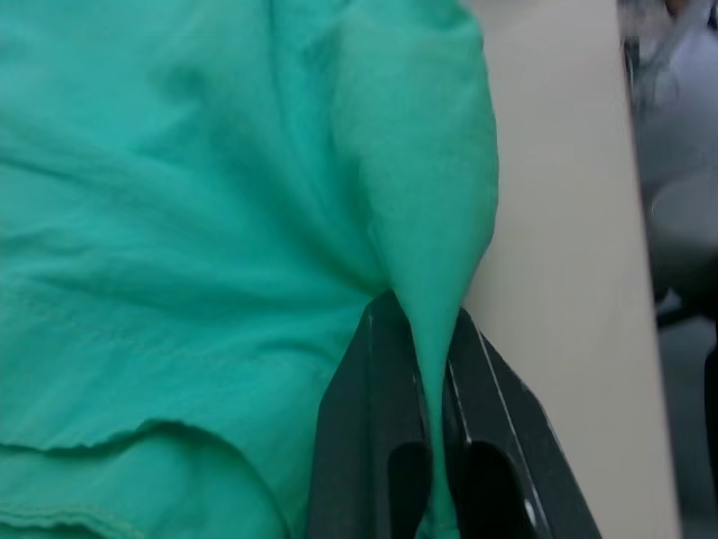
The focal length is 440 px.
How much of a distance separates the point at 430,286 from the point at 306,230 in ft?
0.117

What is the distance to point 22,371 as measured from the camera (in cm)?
8.4

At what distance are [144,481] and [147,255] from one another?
0.045 m

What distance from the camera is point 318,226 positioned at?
3.69 inches

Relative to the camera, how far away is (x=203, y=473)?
73 millimetres

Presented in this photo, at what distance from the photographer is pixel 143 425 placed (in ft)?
0.251

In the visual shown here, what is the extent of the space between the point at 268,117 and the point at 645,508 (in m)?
0.119

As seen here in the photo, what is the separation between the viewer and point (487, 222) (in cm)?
8.4

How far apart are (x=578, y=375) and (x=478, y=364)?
0.179ft

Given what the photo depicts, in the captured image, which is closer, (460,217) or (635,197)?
(460,217)

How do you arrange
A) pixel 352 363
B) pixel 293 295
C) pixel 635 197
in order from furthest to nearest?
pixel 635 197 → pixel 293 295 → pixel 352 363

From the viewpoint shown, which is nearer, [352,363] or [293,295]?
[352,363]

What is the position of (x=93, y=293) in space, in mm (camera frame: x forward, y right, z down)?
(90, -55, 5)

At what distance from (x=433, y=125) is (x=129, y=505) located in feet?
0.273

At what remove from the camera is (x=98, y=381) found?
0.274 feet

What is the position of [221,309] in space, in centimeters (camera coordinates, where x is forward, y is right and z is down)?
(9.3, -2.9, 0.9)

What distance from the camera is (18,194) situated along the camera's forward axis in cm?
10.3

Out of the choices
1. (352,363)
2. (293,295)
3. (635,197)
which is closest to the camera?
(352,363)

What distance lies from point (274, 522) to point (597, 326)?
0.296ft

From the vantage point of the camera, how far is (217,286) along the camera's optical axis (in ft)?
0.305

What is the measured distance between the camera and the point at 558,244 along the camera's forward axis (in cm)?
12.4

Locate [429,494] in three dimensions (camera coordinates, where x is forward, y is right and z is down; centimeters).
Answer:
(6.2, 1.0, 3.2)

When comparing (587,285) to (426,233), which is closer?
(426,233)
